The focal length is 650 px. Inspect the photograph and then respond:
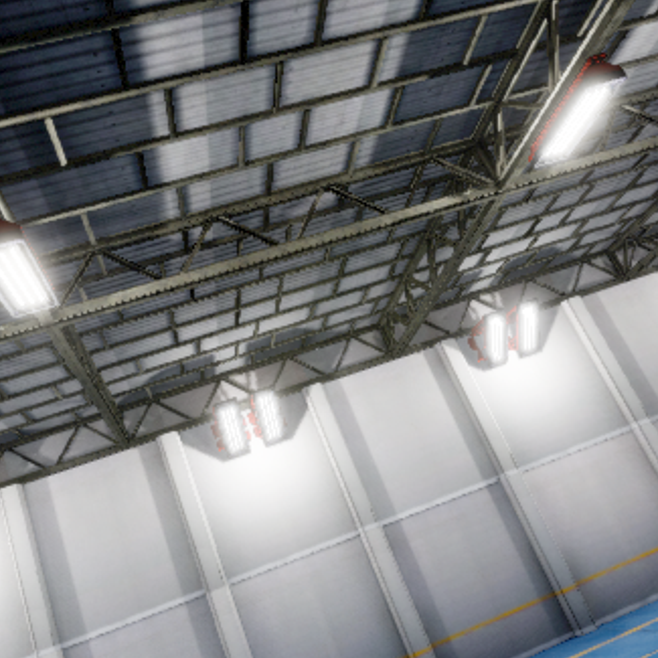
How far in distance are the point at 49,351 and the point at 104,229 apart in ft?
12.8

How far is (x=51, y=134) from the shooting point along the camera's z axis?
755cm

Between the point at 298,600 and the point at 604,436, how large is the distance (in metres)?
9.32

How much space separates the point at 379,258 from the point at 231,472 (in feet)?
21.3

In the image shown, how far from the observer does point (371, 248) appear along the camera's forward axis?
13811 millimetres

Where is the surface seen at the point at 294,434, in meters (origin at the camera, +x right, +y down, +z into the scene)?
(-0.94, 2.79, 16.77)

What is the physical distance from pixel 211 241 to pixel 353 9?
457 centimetres

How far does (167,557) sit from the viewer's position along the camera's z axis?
15.1 meters

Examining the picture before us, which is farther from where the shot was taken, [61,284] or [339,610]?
[339,610]

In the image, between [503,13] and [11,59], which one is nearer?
[11,59]

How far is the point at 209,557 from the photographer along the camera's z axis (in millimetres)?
14981

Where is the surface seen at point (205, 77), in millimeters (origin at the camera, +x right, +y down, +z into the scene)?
(-1493, -2957, 7793)

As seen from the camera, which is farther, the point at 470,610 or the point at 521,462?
the point at 521,462

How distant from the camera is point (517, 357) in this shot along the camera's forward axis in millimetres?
18616

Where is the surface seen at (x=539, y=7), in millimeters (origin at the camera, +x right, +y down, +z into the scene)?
(2782, -4290, 9261)

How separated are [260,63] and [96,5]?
6.89ft

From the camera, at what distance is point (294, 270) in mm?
13334

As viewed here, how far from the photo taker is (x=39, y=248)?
9.40 metres

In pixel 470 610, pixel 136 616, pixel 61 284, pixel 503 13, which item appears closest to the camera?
pixel 503 13

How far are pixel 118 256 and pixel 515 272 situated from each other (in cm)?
1272

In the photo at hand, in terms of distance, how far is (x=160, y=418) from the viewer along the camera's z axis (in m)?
16.5

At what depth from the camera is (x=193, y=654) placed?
14.3m

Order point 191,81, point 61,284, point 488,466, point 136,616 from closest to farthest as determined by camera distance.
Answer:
point 191,81
point 61,284
point 136,616
point 488,466
